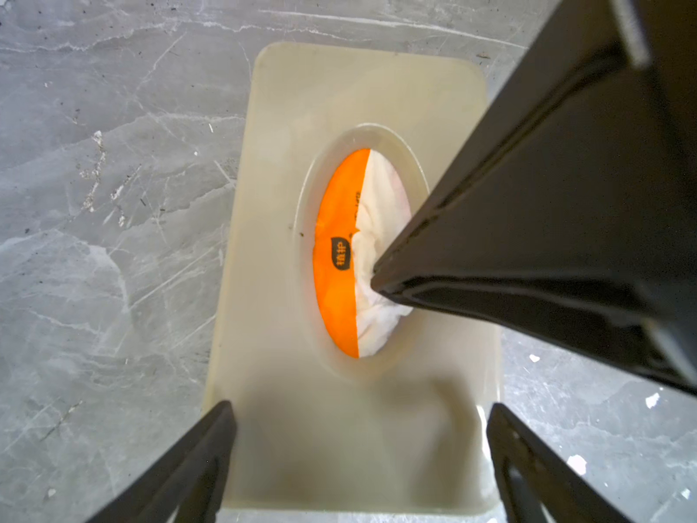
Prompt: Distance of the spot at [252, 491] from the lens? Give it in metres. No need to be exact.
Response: 0.10 metres

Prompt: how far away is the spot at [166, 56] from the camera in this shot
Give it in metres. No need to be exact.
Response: 0.24 metres

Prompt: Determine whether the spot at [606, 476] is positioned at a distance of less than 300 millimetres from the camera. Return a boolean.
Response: true

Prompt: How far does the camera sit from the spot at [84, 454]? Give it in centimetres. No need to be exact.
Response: 18 centimetres

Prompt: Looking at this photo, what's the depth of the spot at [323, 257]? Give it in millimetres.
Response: 116 millimetres

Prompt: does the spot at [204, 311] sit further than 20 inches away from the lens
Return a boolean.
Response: false

